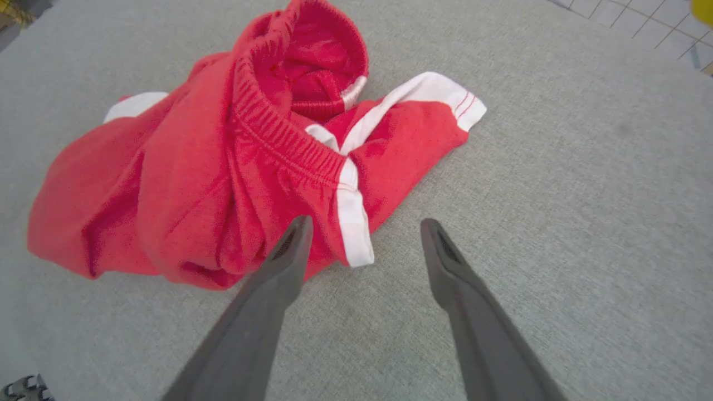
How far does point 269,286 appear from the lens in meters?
0.074

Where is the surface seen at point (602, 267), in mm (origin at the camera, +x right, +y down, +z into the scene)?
(127, 35, 138)

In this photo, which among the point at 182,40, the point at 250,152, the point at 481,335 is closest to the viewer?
the point at 481,335

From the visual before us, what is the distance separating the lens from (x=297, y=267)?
85 mm

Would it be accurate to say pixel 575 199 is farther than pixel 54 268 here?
No

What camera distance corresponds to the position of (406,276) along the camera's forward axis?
14.5 cm

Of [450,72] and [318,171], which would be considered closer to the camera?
[318,171]

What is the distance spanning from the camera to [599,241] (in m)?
0.142

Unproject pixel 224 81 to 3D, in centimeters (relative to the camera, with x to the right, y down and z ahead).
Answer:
(-5.3, -4.7, 10.9)

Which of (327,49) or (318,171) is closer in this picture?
(318,171)

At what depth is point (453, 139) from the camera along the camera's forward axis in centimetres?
16.1

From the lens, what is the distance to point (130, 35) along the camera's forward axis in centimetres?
24.8

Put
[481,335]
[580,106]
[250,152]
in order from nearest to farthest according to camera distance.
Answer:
[481,335], [250,152], [580,106]

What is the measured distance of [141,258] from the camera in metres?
0.136

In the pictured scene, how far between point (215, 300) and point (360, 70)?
0.524 feet

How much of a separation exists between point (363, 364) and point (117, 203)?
14.6 cm

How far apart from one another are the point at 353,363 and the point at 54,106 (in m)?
0.324

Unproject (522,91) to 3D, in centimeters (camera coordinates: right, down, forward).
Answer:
(11.1, -7.2, 18.2)

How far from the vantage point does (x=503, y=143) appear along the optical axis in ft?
0.549

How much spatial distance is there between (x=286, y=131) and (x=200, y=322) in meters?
0.123

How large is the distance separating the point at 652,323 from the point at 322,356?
0.163 meters

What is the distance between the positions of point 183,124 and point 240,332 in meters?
0.087

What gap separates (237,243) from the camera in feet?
0.382
